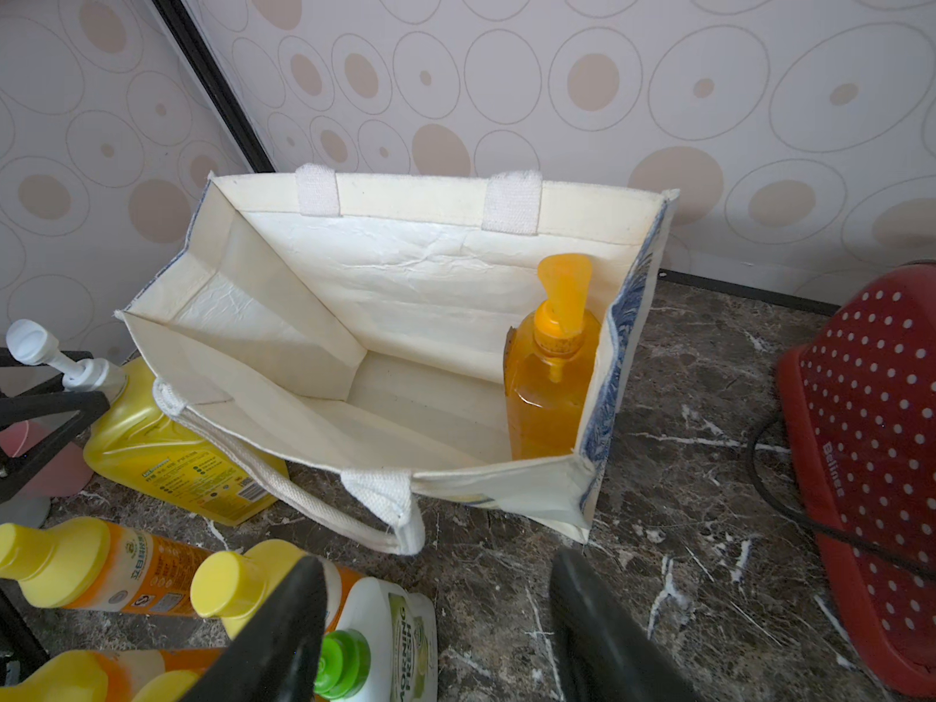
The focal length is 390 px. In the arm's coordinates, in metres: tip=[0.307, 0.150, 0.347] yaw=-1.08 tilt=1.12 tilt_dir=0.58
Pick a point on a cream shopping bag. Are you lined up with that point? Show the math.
Cream shopping bag: pixel (412, 286)
Going straight down, the gripper lands at: (509, 641)
Gap right in the image ≈ -0.055 m
Gap up in the image ≈ 0.246 m
Image right, in the arm's axes = (cos(yaw), sin(yaw)) = (cos(-1.08), sin(-1.08)) = (0.471, -0.882)
Image up, in the arm's axes = (-sin(yaw), cos(yaw)) = (0.882, 0.471)
Move = gap right · image right + gap up · image up = -0.055 · (0.471, -0.882) + 0.246 · (0.882, 0.471) = (0.191, 0.164) m
New position = tip + move = (0.307, 0.150) + (0.191, 0.164) = (0.498, 0.314) m
Distance to move = √(0.191² + 0.164²) = 0.252 m
Lined up (within 0.02 m)? 0.252 ≥ 0.02, so no
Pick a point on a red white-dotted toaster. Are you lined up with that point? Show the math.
Red white-dotted toaster: pixel (898, 461)
Going straight down, the gripper lands at: (509, 641)
Gap right in the image ≈ 0.286 m
Gap up in the image ≈ 0.092 m
Image right, in the arm's axes = (cos(yaw), sin(yaw)) = (cos(-1.08), sin(-1.08)) = (0.471, -0.882)
Image up, in the arm's axes = (-sin(yaw), cos(yaw)) = (0.882, 0.471)
Move = gap right · image right + gap up · image up = 0.286 · (0.471, -0.882) + 0.092 · (0.882, 0.471) = (0.216, -0.209) m
New position = tip + move = (0.307, 0.150) + (0.216, -0.209) = (0.523, -0.059) m
Distance to move = √(0.216² + (-0.209)²) = 0.301 m
Lined up (within 0.02 m)? 0.301 ≥ 0.02, so no
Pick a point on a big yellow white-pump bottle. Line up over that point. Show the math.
Big yellow white-pump bottle: pixel (162, 450)
Going straight down, the gripper lands at: (509, 641)
Gap right in the image ≈ -0.270 m
Gap up in the image ≈ 0.118 m
Image right, in the arm's axes = (cos(yaw), sin(yaw)) = (cos(-1.08), sin(-1.08)) = (0.471, -0.882)
Image up, in the arm's axes = (-sin(yaw), cos(yaw)) = (0.882, 0.471)
Move = gap right · image right + gap up · image up = -0.270 · (0.471, -0.882) + 0.118 · (0.882, 0.471) = (-0.023, 0.294) m
New position = tip + move = (0.307, 0.150) + (-0.023, 0.294) = (0.284, 0.444) m
Distance to move = √((-0.023)² + 0.294²) = 0.295 m
Lined up already (within 0.02 m)? 0.295 ≥ 0.02, so no
